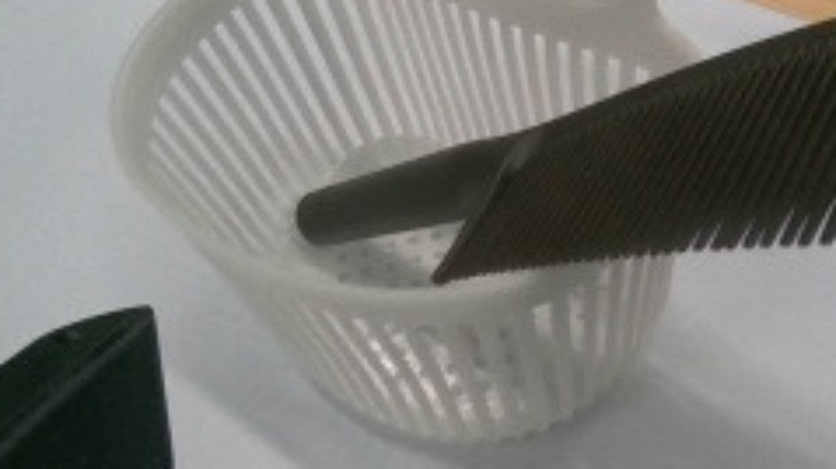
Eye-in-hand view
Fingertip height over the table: 10.8 cm.
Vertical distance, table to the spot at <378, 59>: 4.8 cm.
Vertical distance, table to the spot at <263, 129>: 4.6 cm.
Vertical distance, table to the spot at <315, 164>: 2.2 cm.
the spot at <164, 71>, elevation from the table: 8.3 cm.
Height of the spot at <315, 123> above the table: 3.4 cm.
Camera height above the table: 20.8 cm.
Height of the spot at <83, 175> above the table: 0.0 cm.
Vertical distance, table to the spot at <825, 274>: 0.0 cm.
